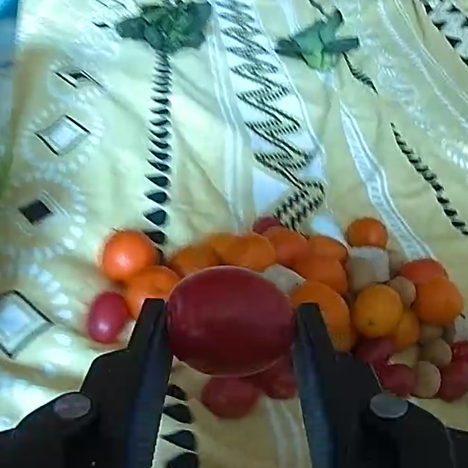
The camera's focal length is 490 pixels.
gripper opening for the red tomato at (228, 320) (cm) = 3
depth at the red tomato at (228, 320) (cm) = 11
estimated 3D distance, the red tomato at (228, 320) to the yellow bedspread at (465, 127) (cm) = 68
